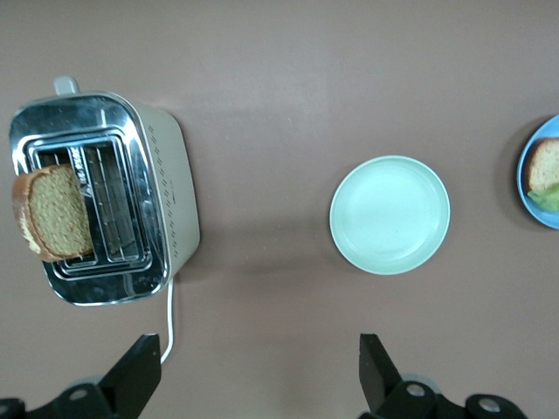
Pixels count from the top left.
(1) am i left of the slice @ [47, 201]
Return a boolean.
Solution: false
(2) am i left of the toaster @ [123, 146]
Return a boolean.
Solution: false
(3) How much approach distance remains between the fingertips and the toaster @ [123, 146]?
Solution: About 0.221 m.
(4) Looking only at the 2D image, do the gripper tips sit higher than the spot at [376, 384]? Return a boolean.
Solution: True.
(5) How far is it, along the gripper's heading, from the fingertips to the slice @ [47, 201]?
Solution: That'd be 0.202 m.
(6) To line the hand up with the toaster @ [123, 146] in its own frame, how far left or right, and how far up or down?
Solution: Shift 0.166 m left and 0.118 m up.
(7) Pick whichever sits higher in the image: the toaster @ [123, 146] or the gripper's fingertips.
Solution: In the image, the toaster @ [123, 146] appears higher than the gripper's fingertips.
